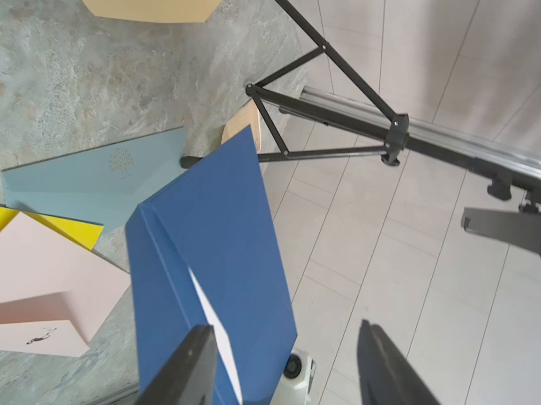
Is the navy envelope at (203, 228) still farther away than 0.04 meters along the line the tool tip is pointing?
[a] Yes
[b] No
a
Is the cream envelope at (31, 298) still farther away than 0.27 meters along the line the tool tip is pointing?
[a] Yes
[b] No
b
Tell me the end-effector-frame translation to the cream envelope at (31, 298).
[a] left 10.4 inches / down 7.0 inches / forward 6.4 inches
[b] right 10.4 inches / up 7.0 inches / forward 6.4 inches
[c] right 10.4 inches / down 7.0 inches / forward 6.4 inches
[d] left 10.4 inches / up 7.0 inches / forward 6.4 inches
a
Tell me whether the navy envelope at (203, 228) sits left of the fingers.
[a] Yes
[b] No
a
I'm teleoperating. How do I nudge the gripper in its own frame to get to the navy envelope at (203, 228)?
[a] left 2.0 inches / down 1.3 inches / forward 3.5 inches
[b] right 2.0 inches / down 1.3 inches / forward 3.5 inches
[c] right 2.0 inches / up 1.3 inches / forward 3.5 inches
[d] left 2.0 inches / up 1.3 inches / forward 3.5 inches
a
